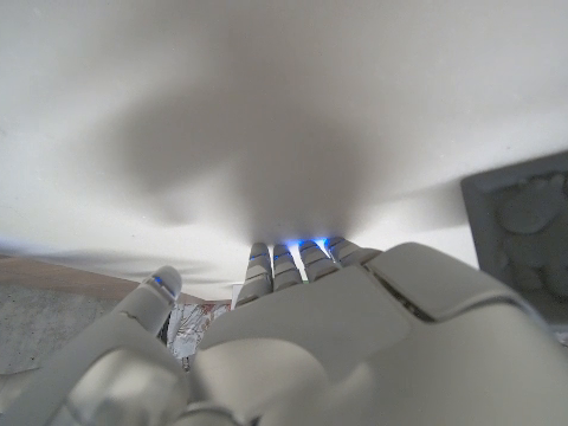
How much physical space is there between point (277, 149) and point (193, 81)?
3.3 centimetres

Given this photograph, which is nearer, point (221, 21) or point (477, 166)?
point (221, 21)

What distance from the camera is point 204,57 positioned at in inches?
2.54

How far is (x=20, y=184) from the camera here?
123 mm

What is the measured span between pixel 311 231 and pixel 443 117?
88 millimetres

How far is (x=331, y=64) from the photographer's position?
6.4cm

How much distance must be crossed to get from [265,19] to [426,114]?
0.049m

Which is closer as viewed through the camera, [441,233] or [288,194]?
[288,194]

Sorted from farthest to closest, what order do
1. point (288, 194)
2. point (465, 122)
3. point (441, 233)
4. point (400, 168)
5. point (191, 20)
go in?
point (441, 233), point (288, 194), point (400, 168), point (465, 122), point (191, 20)

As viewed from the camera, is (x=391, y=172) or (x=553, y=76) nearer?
(x=553, y=76)

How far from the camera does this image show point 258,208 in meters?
0.134

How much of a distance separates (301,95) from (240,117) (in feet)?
0.065

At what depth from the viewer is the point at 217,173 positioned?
0.352 feet

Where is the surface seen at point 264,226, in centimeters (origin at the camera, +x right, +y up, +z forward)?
(-1.1, -0.7, 15.2)

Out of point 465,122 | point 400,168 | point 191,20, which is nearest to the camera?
point 191,20

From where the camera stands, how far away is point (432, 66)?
6.3 cm

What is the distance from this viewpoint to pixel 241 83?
0.231 ft

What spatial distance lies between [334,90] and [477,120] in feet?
0.139

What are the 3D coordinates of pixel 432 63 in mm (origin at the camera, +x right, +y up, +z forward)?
(34, 32, 63)

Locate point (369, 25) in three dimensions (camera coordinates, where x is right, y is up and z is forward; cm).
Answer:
(1.8, 3.6, 5.6)

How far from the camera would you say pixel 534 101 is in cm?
7.0

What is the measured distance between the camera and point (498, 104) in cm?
7.2
